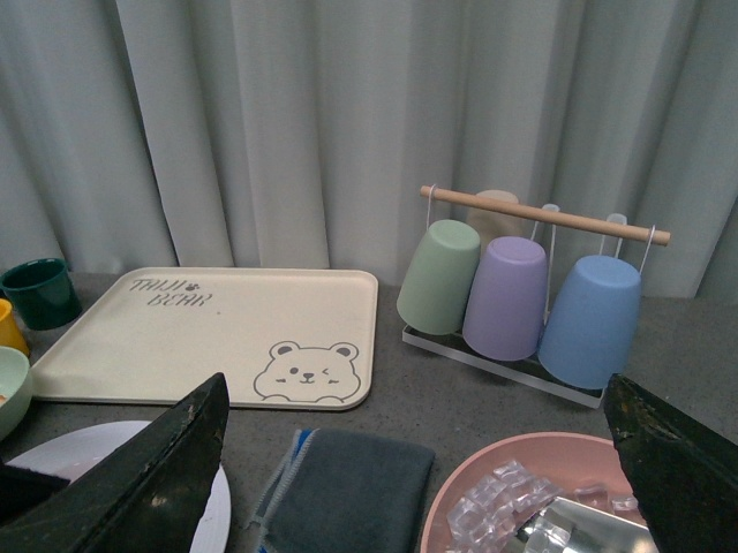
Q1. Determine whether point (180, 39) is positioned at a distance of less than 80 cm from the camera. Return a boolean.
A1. True

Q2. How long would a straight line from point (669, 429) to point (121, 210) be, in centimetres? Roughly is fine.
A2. Close to 72 cm.

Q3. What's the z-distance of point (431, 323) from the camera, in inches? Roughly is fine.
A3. Looks like 19 in.

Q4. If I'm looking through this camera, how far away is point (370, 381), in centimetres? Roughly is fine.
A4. 50 cm from the camera.

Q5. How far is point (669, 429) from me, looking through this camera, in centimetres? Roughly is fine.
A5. I'd say 8 cm.

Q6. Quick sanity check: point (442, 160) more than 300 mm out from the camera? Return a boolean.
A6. True

